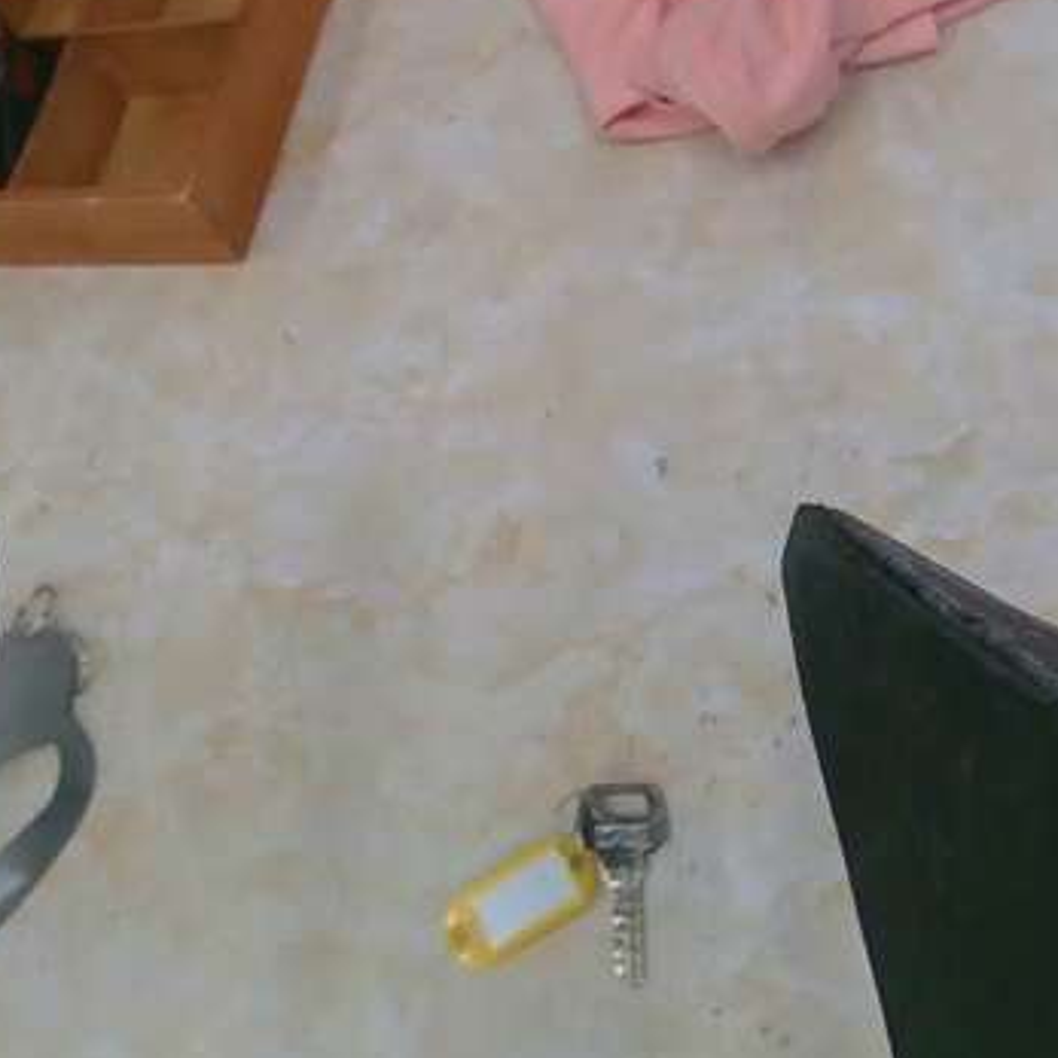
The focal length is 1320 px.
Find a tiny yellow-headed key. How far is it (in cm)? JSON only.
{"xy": [535, 891], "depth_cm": 37.4}
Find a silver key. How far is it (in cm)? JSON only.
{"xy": [626, 803], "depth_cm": 37.8}
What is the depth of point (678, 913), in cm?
36.0
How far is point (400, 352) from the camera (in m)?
0.485
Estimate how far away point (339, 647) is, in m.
0.436
